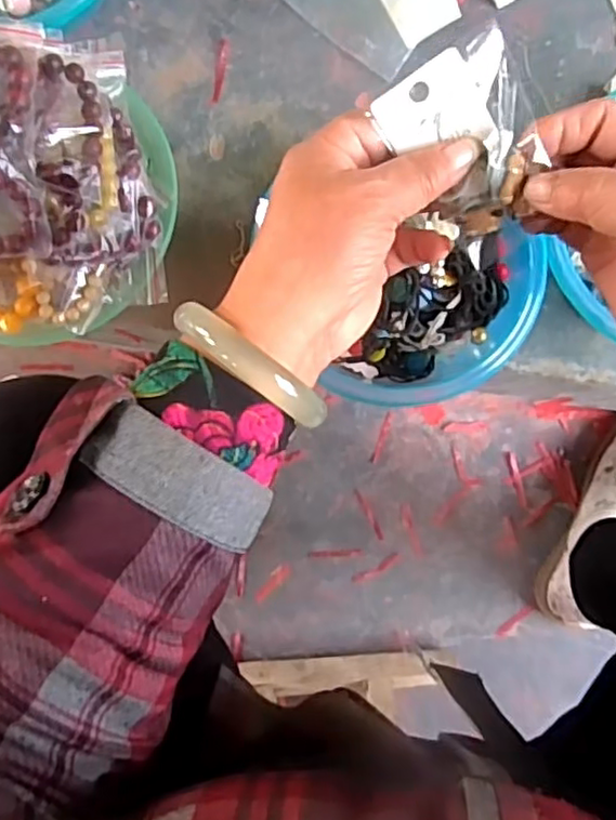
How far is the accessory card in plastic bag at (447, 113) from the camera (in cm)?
28.9
